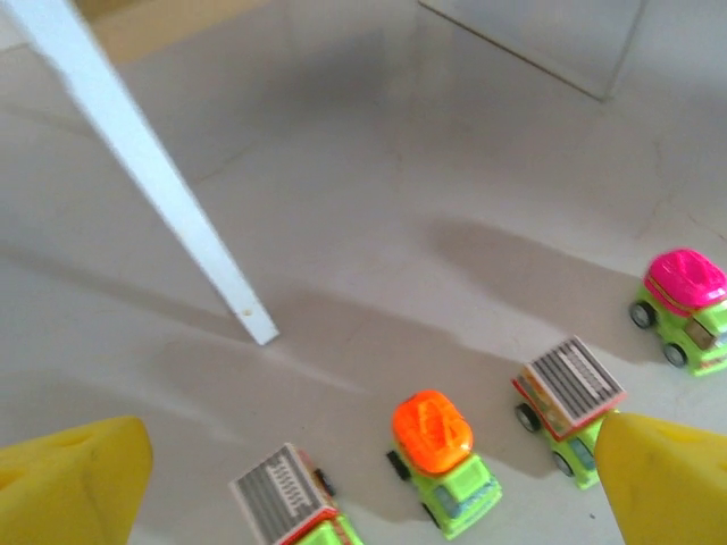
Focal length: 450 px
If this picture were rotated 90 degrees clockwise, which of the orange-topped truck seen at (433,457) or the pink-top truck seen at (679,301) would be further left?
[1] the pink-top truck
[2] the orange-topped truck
2
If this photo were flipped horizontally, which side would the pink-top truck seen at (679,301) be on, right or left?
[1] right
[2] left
2
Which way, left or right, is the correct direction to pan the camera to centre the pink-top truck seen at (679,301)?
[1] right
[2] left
1
